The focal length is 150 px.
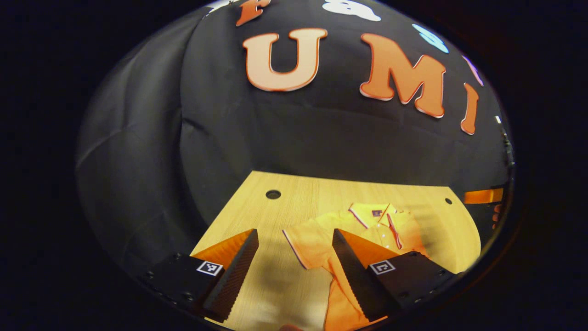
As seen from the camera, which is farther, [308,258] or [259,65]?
[259,65]

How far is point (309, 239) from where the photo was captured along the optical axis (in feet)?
1.197

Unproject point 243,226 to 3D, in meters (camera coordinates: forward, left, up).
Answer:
(0.399, 0.153, -0.201)

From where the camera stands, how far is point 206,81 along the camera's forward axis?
0.443 metres

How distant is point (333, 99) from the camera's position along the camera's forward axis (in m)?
0.466

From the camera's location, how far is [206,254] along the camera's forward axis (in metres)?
0.083

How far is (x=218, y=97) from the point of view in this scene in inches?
19.61

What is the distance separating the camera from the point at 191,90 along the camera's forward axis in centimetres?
44.0

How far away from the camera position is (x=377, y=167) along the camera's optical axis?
1.904ft

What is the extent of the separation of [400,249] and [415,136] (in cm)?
49.5

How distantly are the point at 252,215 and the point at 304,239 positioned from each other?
188 mm

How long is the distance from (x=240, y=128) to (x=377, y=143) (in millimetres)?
582

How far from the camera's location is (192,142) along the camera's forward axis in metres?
0.551

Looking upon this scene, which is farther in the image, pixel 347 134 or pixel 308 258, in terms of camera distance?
pixel 347 134

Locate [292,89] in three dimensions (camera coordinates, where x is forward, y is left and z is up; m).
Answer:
(0.475, 0.004, 0.330)

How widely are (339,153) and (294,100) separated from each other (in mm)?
302

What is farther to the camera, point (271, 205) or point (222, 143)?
point (222, 143)
